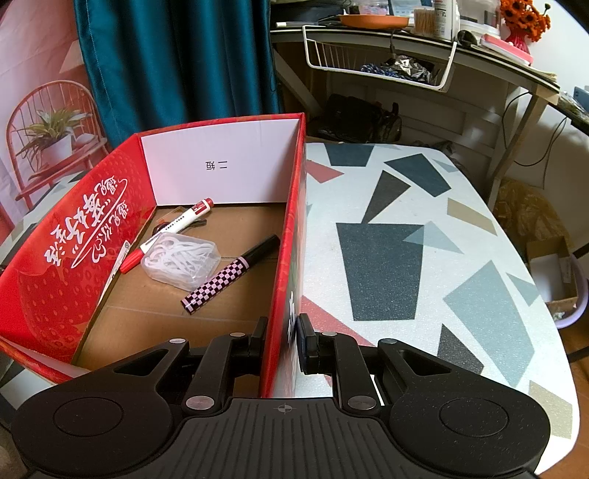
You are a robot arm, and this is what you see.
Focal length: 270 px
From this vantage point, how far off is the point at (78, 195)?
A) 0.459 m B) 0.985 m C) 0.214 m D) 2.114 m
C)
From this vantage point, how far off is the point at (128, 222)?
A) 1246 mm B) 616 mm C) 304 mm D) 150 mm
C)
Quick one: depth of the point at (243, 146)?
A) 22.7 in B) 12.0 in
B)
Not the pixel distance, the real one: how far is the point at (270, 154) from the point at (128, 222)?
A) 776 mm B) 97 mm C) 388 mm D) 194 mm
D)
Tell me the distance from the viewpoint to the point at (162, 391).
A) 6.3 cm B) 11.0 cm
A)
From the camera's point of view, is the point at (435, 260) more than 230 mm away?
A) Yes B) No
A)
